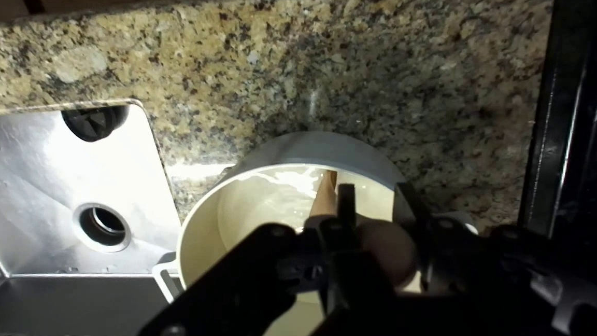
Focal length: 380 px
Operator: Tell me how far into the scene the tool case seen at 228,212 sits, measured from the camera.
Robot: Not in this picture
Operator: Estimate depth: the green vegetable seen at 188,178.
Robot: Not in the image
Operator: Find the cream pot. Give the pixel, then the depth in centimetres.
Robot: 315,146, 33.4 cm
